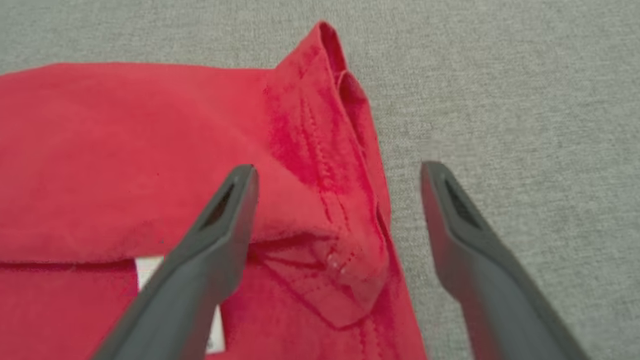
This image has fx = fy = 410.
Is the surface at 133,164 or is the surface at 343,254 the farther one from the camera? The surface at 133,164
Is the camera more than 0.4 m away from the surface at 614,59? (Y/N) N
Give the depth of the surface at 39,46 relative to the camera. Approximately 0.206 m
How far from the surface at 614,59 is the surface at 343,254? Approximately 0.162 m
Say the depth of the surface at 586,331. Approximately 0.127 m
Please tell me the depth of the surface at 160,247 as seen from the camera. Approximately 0.127 m
